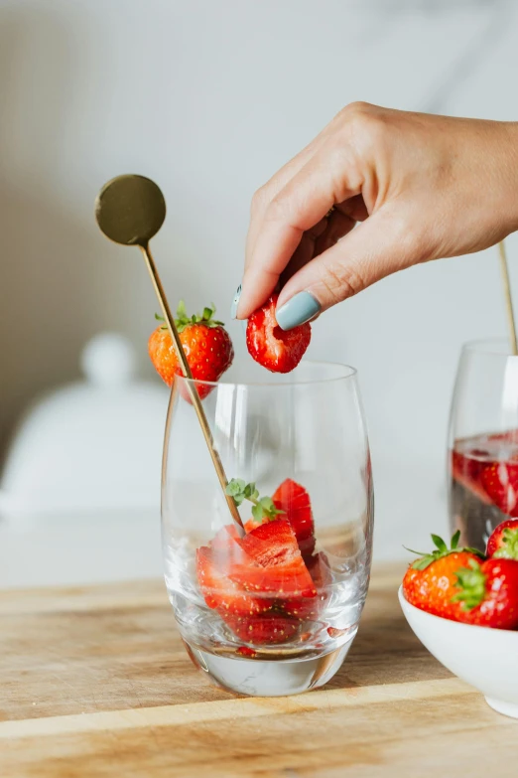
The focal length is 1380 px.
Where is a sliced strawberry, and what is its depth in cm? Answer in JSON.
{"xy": [297, 513], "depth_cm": 48.5}
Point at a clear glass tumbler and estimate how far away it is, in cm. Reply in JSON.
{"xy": [284, 517], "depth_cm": 48.5}
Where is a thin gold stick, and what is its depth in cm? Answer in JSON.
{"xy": [188, 383], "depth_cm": 49.6}
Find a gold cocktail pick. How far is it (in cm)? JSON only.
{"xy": [137, 226], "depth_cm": 51.2}
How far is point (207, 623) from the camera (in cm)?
50.2
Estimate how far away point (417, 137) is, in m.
0.516
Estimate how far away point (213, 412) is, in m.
0.489
